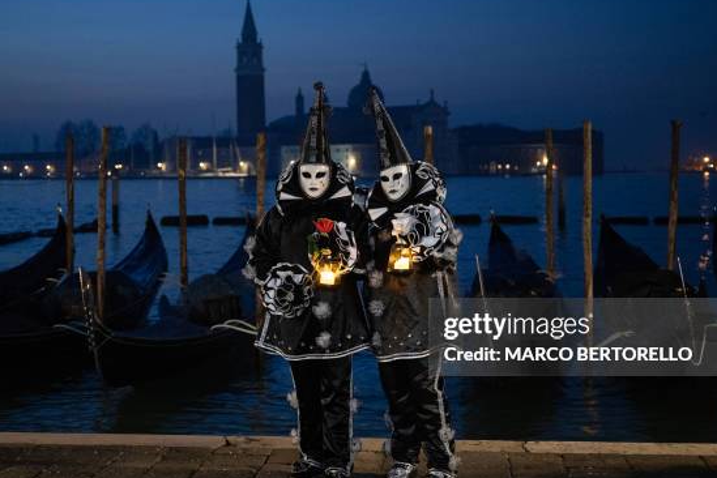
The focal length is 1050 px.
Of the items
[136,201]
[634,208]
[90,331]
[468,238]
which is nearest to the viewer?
[90,331]

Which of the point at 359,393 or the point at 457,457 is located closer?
the point at 457,457

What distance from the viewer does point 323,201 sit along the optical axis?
378cm

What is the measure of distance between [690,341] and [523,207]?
5135cm

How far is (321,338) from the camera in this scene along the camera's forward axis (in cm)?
366

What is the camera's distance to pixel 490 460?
3945mm

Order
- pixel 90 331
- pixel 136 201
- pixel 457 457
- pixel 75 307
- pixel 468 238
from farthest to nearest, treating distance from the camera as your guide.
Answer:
pixel 136 201
pixel 468 238
pixel 75 307
pixel 90 331
pixel 457 457

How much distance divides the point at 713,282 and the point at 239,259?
11.4 meters

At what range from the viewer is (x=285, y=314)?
3695 mm

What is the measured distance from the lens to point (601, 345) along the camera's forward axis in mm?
9363

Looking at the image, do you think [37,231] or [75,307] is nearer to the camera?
[75,307]

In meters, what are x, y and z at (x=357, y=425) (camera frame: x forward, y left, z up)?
(7.77, 0.01, -1.38)

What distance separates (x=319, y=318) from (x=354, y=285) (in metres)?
0.19

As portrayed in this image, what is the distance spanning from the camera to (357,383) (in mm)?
9497

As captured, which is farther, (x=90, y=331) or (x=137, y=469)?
(x=90, y=331)

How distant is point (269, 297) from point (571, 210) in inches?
2138

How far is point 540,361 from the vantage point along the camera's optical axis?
9.22 meters

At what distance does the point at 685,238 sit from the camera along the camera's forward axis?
3343 centimetres

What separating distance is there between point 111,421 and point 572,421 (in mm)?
3491

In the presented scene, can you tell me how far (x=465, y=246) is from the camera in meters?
31.5

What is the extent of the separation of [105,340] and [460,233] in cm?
521

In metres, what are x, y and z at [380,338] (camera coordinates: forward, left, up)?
(3.66, -0.08, -0.35)

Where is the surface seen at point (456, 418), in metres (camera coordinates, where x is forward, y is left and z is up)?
(7.95, -0.75, -1.37)
